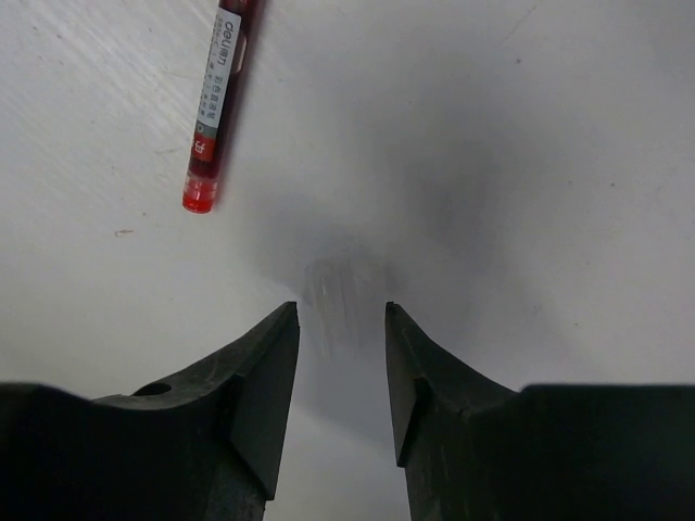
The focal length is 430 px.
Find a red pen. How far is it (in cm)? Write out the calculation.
Location: (235, 29)
Edges: (199, 99), (236, 108)
Apparent size = sqrt((236 - 199)^2 + (108 - 99)^2) = 38 px
Real size ≈ 1.0 cm
Distance from the camera = focal length * real size / apparent size = 430 * 1.0 / 38 = 11.3 cm
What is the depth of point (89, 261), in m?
0.150
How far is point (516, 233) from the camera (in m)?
0.142
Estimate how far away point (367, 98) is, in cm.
12.2
